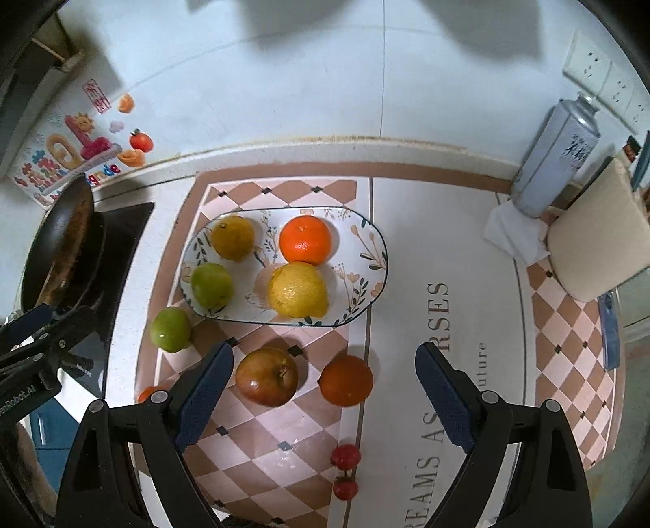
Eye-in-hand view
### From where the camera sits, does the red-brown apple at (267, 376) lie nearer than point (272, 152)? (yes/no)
Yes

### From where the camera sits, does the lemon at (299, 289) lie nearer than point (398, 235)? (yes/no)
Yes

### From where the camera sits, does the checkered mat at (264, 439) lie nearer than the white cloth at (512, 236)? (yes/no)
Yes

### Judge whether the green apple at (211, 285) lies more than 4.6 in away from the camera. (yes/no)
Yes

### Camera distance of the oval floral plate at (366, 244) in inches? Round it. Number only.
12

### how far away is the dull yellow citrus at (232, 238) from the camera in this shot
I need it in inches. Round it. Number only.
12

